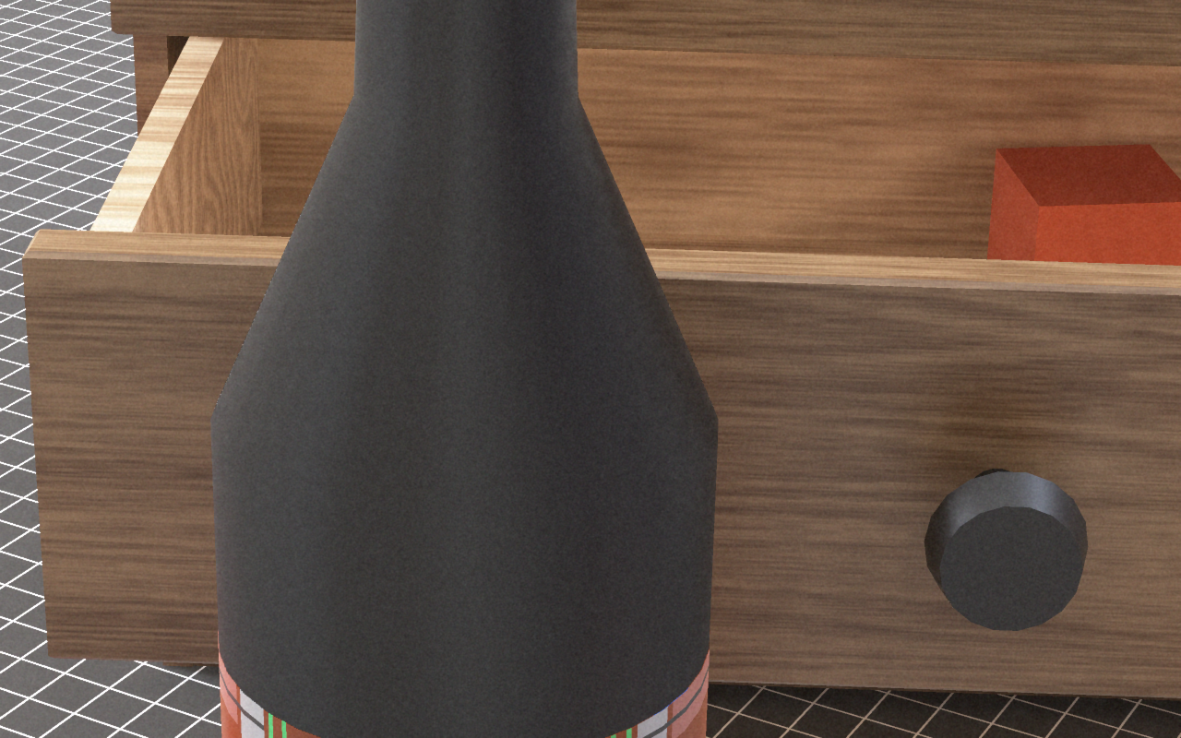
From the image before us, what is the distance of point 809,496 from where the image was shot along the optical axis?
51.6 centimetres

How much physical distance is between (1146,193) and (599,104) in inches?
5.45

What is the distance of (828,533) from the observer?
0.519 meters

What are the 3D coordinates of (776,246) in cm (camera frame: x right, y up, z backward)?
(4.6, 3.0, -72.1)

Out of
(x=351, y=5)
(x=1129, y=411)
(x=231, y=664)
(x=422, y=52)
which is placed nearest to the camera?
(x=422, y=52)

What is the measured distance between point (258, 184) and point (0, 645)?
13.5 cm

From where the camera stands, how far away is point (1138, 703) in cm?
72.4

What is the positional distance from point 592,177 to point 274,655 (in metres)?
0.083

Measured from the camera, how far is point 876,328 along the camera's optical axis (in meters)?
0.502

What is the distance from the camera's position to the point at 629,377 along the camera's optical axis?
41.1 cm

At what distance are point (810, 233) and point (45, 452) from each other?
263 mm

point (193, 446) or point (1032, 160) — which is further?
point (1032, 160)

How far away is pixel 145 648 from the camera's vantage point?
1.750 ft

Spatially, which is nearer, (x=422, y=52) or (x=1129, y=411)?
(x=422, y=52)

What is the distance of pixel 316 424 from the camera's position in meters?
0.406

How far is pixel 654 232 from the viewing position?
72.7 centimetres

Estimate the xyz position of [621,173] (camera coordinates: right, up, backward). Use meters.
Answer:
(0.008, 0.048, -0.721)

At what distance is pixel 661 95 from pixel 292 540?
32.1 centimetres

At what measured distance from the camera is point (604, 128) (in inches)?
28.19

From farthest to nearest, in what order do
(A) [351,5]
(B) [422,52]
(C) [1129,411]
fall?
(A) [351,5], (C) [1129,411], (B) [422,52]

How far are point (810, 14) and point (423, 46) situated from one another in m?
0.187

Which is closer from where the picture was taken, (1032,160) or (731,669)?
(731,669)

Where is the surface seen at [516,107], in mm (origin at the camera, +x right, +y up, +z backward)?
(-10, 36, -400)
